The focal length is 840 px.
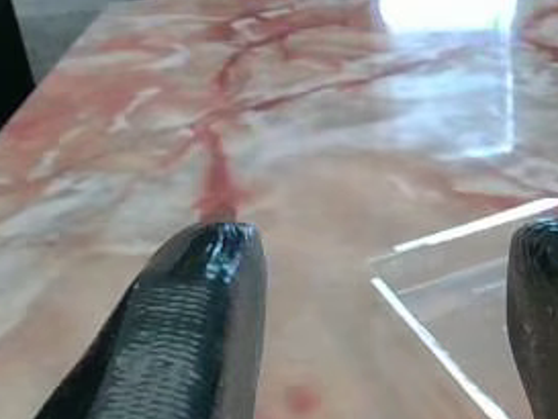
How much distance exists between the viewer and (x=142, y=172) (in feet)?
1.437

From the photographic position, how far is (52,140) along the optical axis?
19.83 inches

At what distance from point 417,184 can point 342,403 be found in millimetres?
149

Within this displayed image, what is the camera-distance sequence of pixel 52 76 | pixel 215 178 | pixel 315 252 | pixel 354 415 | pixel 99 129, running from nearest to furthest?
pixel 354 415
pixel 315 252
pixel 215 178
pixel 99 129
pixel 52 76

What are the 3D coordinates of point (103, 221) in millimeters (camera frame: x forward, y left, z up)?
(392, 81, -6)

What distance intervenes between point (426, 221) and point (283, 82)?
0.223 metres

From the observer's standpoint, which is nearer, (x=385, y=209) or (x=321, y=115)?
(x=385, y=209)

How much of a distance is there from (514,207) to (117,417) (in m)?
0.302

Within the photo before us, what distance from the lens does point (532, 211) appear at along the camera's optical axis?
334 millimetres

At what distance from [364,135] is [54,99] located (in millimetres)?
249

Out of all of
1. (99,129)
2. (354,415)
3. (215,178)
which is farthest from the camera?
(99,129)

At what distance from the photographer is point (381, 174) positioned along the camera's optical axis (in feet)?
1.281

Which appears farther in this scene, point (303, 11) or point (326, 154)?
point (303, 11)

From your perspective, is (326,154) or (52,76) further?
(52,76)

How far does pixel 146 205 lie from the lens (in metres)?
0.401

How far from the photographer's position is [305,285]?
314 mm

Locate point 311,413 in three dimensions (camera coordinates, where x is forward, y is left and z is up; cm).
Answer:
(25.0, -1.0, -6.1)

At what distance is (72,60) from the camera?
2.182 feet

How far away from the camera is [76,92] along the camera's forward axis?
0.584 m

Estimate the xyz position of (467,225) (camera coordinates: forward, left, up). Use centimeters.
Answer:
(33.0, -7.6, -0.7)

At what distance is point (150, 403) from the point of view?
6.3 centimetres

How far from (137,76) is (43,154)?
5.39 inches

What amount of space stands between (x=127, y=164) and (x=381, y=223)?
0.166 meters
